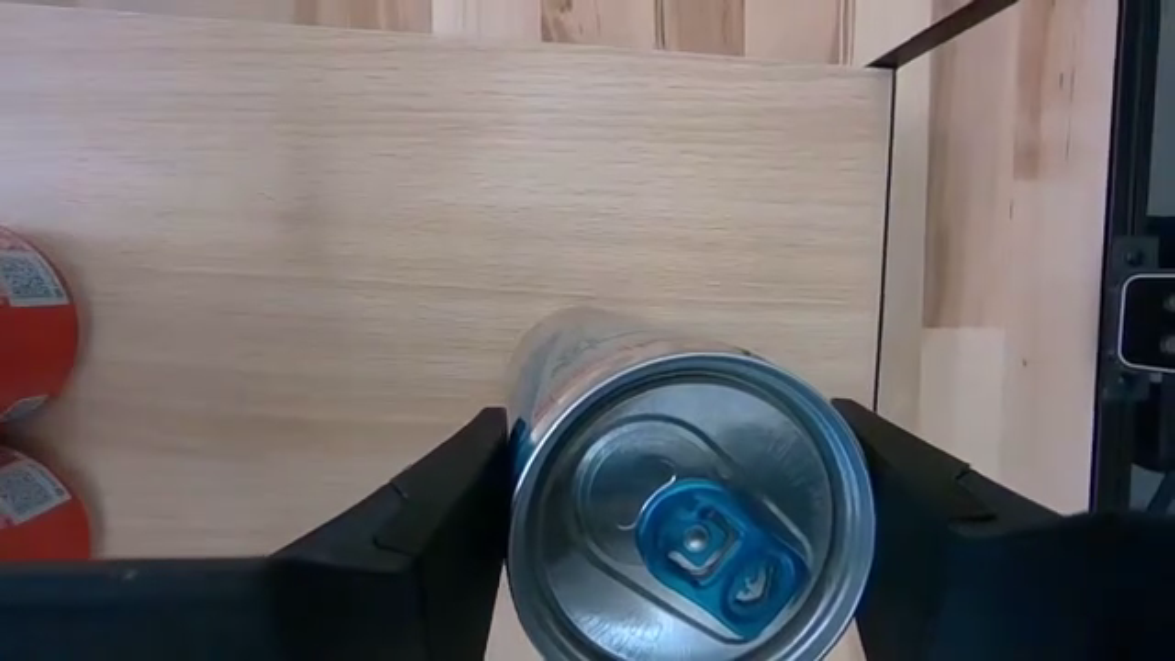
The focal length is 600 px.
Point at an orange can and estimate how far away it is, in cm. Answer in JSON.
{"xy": [39, 311], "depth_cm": 17.4}
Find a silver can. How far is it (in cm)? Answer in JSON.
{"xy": [691, 526], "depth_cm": 8.1}
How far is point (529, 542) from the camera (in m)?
0.081
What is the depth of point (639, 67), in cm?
19.6
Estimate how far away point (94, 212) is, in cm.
18.2
